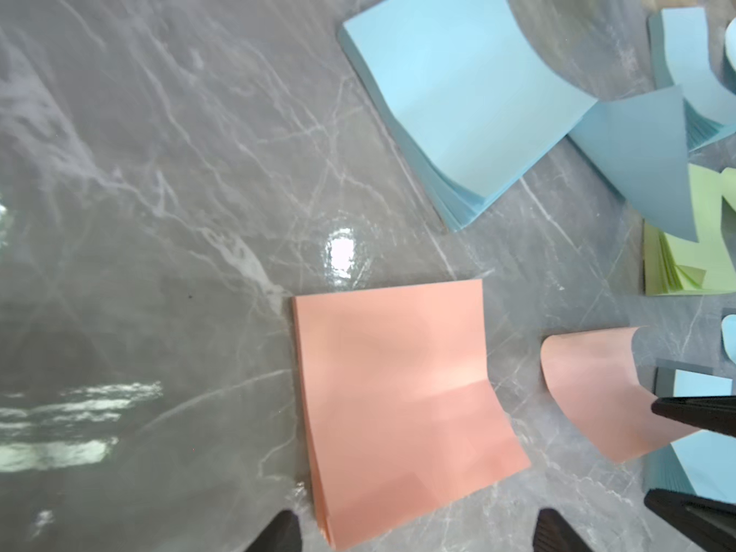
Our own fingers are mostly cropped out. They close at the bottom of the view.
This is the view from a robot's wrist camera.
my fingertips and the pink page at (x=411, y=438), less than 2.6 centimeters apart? nope
